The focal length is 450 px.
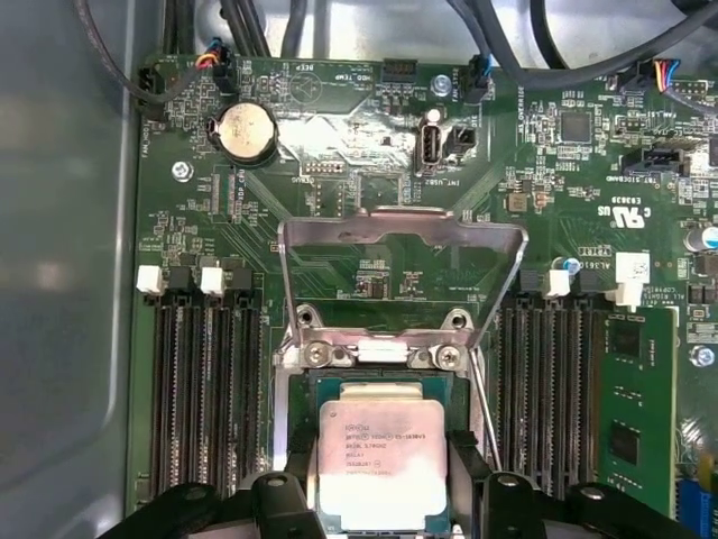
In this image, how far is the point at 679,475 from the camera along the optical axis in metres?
0.163

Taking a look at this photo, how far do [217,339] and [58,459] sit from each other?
0.056 meters

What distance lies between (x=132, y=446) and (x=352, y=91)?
15.1 centimetres

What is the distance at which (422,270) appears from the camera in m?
0.163

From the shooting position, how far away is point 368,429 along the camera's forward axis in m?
0.152

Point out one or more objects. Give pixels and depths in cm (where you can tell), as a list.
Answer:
- cpu cover [402, 221]
- motherboard [370, 170]: 16.4 cm

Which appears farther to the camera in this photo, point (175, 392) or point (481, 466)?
point (175, 392)

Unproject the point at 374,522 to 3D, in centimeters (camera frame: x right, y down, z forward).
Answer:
(0.6, 8.4, 14.9)

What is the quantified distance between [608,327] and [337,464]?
10.5 cm

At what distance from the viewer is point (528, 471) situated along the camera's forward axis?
0.523ft

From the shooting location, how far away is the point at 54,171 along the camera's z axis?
11.9 cm

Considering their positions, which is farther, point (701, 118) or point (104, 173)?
point (701, 118)

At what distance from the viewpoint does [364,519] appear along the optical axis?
149mm

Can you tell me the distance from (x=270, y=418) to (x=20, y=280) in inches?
3.46

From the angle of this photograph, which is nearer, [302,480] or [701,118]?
[302,480]

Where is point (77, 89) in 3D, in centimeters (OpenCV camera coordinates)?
(-8.1, -5.4, 12.8)

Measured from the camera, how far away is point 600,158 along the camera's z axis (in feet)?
0.548

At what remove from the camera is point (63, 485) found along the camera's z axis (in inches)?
4.97
